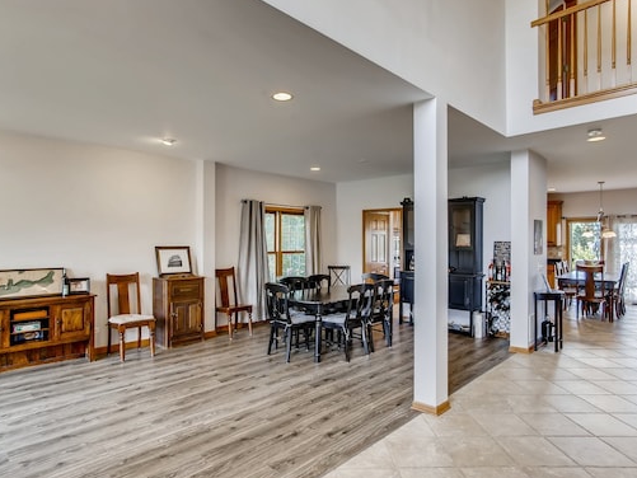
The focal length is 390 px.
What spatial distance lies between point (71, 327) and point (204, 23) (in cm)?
391

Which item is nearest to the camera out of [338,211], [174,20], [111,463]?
[174,20]

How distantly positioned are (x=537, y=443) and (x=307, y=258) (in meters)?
5.30

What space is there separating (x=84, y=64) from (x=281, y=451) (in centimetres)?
297

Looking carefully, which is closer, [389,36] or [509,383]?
[389,36]

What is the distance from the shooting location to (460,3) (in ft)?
12.2

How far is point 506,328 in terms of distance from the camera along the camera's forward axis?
5.94 m

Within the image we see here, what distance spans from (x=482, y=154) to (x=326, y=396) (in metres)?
3.84

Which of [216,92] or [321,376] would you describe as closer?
[216,92]

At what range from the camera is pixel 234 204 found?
659 centimetres

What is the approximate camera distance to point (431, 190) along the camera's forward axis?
128 inches

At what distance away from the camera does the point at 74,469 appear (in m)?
2.45

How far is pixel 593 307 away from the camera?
7889 mm

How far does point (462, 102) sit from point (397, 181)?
3766 millimetres

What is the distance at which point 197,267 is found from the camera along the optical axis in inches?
235

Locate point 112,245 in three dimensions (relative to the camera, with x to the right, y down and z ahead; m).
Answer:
(-2.74, 0.09, 5.16)

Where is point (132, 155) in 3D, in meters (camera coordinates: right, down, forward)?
(-2.56, -1.15, 5.34)

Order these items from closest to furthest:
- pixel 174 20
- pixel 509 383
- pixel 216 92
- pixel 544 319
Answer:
1. pixel 174 20
2. pixel 216 92
3. pixel 509 383
4. pixel 544 319

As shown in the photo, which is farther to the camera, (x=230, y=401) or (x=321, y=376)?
(x=321, y=376)

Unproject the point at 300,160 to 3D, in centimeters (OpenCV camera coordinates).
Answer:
(-28, -119, 595)

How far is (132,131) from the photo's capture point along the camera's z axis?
4.33m

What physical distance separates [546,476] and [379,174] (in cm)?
557

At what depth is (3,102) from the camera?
3.37 meters
